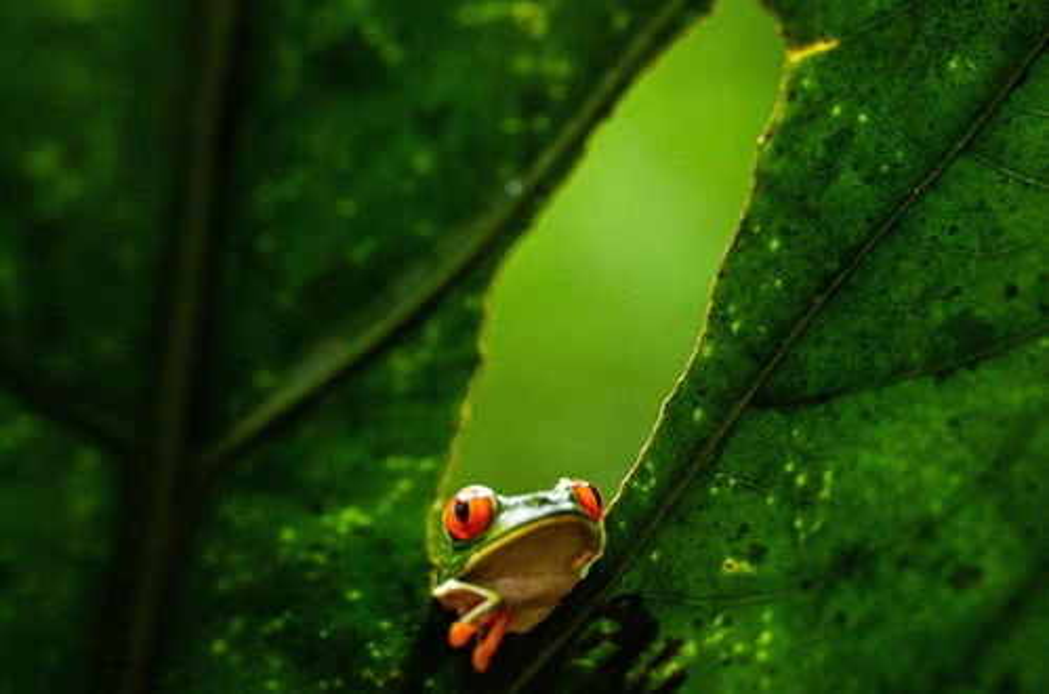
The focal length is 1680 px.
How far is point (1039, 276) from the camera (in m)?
0.165
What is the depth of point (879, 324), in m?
0.168
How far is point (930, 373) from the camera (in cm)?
16.7
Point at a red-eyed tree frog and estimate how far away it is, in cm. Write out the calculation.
Location: (513, 558)
Opposite edges: (448, 629), (591, 484)
Apparent size = sqrt((591 - 448)^2 + (629 - 484)^2) = 204 px
Actual size ≈ 2.3 cm
Depth = focal length * actual size / apparent size = 1680 * 2.3 / 204 = 18.9 cm
